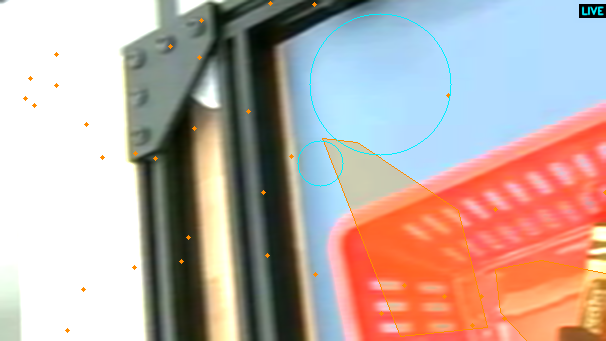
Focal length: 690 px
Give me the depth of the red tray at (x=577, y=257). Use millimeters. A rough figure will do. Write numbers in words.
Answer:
two hundred twenty-two millimetres
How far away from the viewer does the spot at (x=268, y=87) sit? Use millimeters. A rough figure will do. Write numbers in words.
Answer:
three hundred twenty-one millimetres
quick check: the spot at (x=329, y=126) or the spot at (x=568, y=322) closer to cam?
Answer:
the spot at (x=568, y=322)
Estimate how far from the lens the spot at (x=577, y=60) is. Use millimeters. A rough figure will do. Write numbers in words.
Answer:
two hundred thirty-nine millimetres
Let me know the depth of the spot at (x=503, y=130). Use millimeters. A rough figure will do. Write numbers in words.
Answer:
two hundred fifty-one millimetres
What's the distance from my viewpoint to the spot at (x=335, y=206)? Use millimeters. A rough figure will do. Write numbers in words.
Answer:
two hundred ninety-two millimetres
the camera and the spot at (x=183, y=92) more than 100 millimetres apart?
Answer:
yes
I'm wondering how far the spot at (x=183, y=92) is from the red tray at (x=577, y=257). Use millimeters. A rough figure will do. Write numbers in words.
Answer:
one hundred ninety-five millimetres
